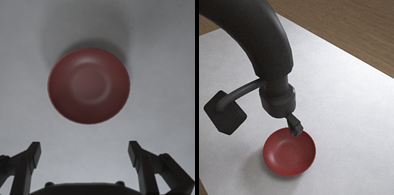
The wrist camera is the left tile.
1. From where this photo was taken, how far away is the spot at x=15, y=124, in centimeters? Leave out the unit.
36.0
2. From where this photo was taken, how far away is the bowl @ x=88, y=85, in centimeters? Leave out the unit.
32.9
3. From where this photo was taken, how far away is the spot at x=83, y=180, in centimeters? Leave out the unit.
45.3
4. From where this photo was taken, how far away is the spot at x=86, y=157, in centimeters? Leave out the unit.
41.7
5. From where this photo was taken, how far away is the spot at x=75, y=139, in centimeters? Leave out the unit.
39.0
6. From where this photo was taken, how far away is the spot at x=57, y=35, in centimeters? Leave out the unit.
28.7
